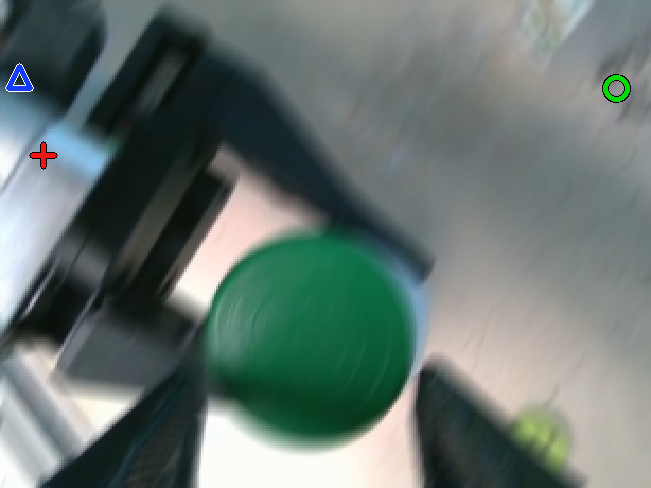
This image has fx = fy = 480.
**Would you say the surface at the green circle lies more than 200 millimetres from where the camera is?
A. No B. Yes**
B

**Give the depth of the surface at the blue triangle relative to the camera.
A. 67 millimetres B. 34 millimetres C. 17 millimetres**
A

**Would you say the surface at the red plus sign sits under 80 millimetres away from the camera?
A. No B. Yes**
B

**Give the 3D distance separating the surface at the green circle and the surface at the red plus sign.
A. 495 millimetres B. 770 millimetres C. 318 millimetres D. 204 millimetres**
C

